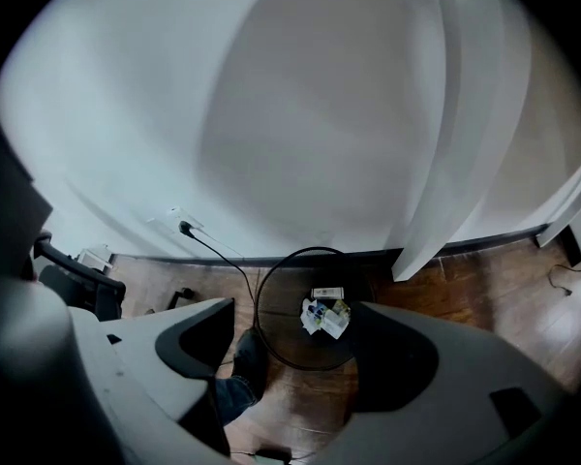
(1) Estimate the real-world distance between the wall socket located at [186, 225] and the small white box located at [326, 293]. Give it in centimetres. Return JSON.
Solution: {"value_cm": 47.7}
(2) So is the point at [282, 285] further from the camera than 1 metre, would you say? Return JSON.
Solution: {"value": false}
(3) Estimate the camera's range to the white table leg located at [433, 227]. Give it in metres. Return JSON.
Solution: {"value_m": 0.180}
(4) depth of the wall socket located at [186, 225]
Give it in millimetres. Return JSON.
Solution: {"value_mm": 374}
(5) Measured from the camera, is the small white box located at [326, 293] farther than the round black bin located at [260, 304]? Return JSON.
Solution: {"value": false}
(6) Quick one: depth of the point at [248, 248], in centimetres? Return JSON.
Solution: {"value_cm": 48.7}
